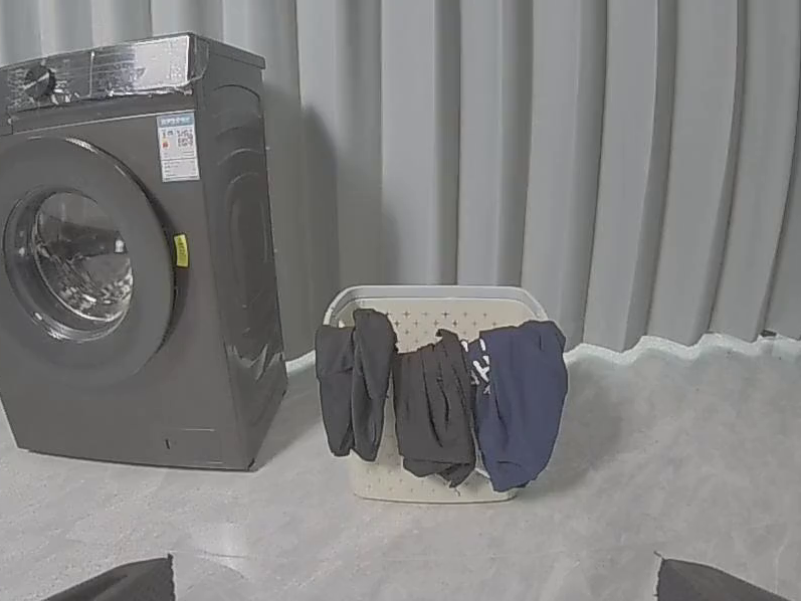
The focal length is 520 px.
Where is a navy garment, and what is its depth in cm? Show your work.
Location: (520, 376)
Opposite edges: (473, 410), (563, 401)
Apparent size = sqrt((563 - 473)^2 + (410 - 401)^2) = 90 px
Real size: about 14.0 cm
Depth = focal length * real size / apparent size = 520 * 14.0 / 90 = 80.9 cm
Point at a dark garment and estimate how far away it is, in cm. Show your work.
Location: (433, 376)
Opposite edges: (396, 412), (470, 407)
Apparent size = sqrt((470 - 396)^2 + (412 - 407)^2) = 74 px
Real size: about 11.6 cm
Depth = focal length * real size / apparent size = 520 * 11.6 / 74 = 81.5 cm
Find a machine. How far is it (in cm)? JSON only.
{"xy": [112, 172], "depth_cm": 76.6}
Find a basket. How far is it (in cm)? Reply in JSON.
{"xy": [419, 312], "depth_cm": 107.2}
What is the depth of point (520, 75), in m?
1.25
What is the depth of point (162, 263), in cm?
81.3
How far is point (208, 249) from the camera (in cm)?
84.9
